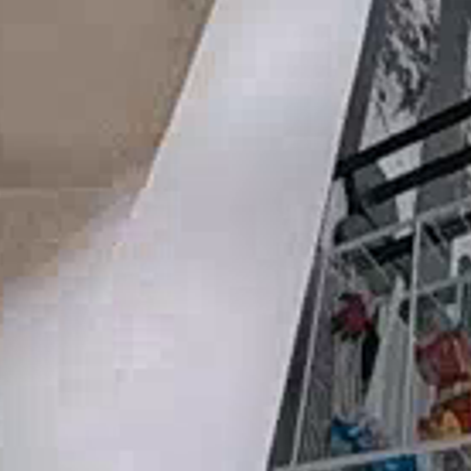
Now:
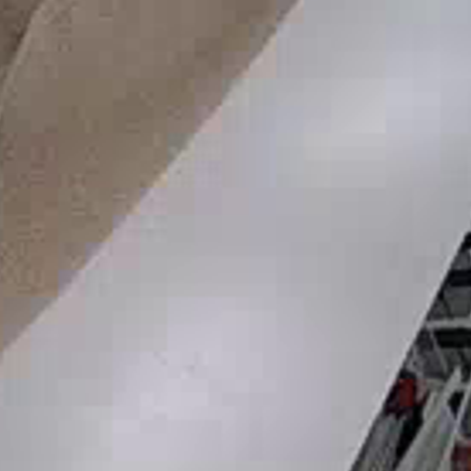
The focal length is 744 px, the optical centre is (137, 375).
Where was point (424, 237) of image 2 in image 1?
[308, 99]
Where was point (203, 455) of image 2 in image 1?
[120, 352]
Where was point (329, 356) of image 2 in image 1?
[237, 230]
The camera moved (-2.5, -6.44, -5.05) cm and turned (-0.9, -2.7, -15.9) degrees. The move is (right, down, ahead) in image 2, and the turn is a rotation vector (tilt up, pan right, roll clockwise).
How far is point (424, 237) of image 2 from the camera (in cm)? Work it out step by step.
Match in image 1: (308, 99)
Lens distortion: small
Without the rotation = (308, 99) rotated by (0.9, 2.7, 15.9) degrees = (418, 145)
Shift in y = 145 - 237 = -92 px
Pixels from centre = 145 - 375 = -230 px
Depth = (focal length * move down - pixels from centre * move ahead) / shift = (744 * (-6.44) - (-230) * (-5.05)) / (-92) = (-4791.36 - 1161.5) / (-92) = -5952.86 / (-92) = 64.7 cm
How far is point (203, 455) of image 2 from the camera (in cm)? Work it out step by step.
Match in image 1: (120, 352)
Lens distortion: small
Without the rotation = (120, 352) rotated by (0.9, 2.7, 15.9) degrees = (163, 341)
Shift in y = 341 - 455 = -114 px
Pixels from centre = 341 - 375 = -34 px
Depth = (focal length * move down - pixels from centre * move ahead) / shift = (744 * (-6.44) - (-34) * (-5.05)) / (-114) = (-4791.36 - 171.7) / (-114) = -4963.06 / (-114) = 43.5 cm
